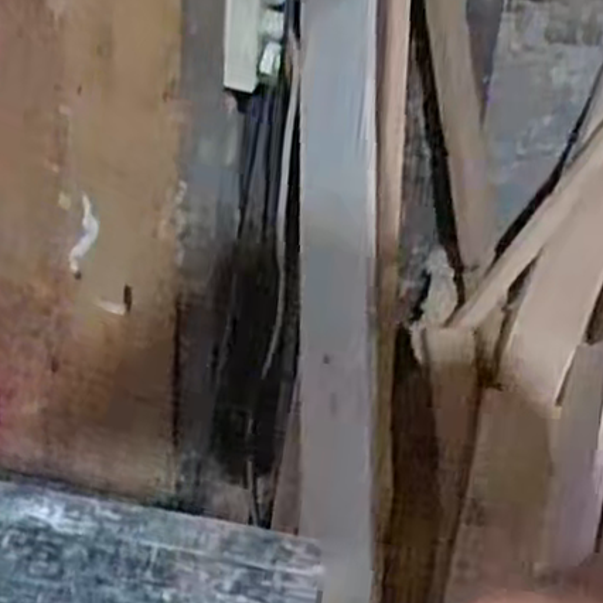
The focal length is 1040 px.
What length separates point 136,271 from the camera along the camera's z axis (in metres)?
1.462

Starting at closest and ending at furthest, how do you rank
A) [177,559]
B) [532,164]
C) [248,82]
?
[177,559] < [248,82] < [532,164]

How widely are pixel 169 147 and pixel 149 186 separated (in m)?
0.070

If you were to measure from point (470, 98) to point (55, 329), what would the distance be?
2.259ft

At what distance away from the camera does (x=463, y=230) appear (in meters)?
1.555

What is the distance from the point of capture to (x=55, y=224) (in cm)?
142.1

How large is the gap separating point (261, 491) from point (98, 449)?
273mm

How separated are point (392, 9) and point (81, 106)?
1.360 ft

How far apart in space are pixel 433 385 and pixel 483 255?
226 millimetres

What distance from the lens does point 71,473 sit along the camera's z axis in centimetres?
171.4

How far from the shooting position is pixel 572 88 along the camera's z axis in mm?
1481

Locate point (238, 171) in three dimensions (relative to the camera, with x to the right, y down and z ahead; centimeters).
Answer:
(-8.3, -17.0, 137.3)

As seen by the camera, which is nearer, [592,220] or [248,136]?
[248,136]

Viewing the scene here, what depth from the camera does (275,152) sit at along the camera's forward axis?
1363mm

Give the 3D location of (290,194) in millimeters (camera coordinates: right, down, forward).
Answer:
(-15, -146, 1422)

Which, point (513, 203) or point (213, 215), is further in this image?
point (513, 203)

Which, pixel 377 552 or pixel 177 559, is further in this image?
pixel 377 552

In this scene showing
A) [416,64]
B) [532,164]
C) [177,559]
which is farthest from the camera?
[532,164]

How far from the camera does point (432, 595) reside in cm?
139.9

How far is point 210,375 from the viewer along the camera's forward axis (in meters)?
1.569

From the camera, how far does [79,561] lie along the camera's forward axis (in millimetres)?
733

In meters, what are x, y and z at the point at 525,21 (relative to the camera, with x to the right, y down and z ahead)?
(0.301, -0.375, 1.407)

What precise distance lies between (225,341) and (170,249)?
17.6 cm
